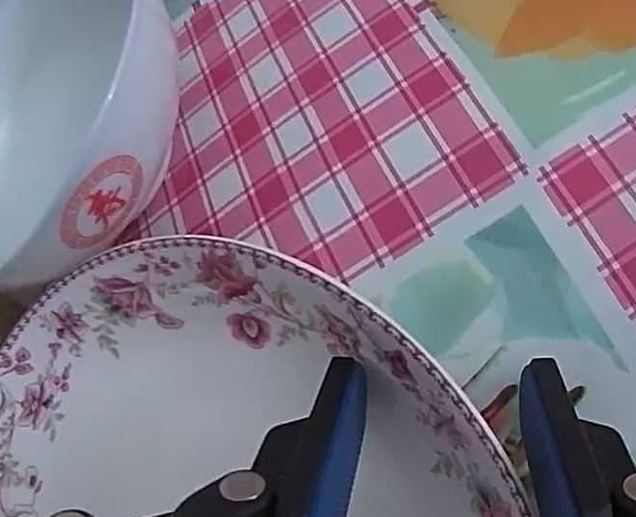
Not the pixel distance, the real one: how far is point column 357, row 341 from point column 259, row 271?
2.6cm
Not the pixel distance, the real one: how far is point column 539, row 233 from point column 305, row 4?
10.6cm
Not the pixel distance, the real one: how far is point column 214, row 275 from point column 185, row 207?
4.8cm
